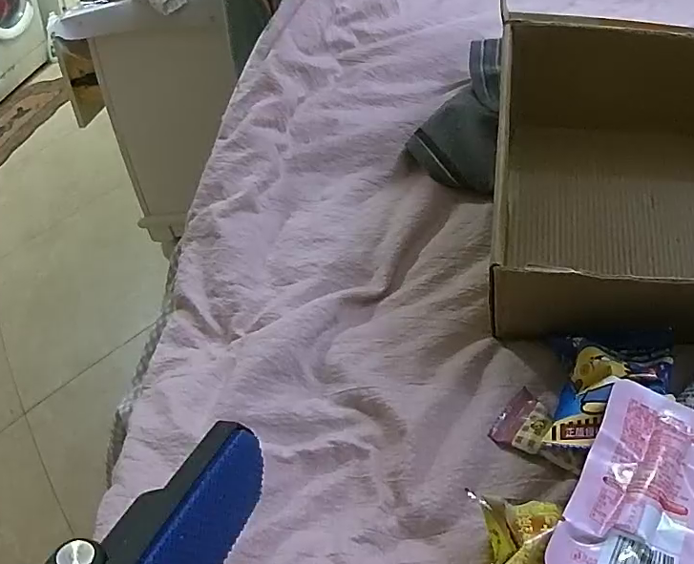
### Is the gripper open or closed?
I can't tell for sure, because only one blue-padded finger is in view.

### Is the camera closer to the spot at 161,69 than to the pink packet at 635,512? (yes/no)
No

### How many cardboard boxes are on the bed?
Just one.

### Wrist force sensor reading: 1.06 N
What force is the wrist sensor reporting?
The wrist sensor is reporting 1.06 N.

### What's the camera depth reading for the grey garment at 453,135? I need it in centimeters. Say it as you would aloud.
Forty-six centimetres

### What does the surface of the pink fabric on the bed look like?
It is wrinkled and creased all over.

